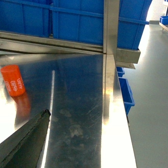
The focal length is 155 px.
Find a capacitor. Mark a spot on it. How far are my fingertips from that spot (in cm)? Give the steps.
Where the fingertips would meet: at (109, 114), depth ≈ 10.1 cm
Capacitor: at (12, 81), depth ≈ 43.0 cm
Ahead = object depth − fingertip depth = 43.0 − 10.1 = 32.9 cm
Right of the fingertips ≈ -24.3 cm
Down from the fingertips ≈ -1.8 cm
Total distance = √(ahead² + right² + down²) = √(32.9² + (-24.3)² + (-1.8)²) = 40.9 cm
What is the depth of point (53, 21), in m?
0.757
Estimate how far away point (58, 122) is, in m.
0.372
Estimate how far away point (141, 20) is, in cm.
73.3
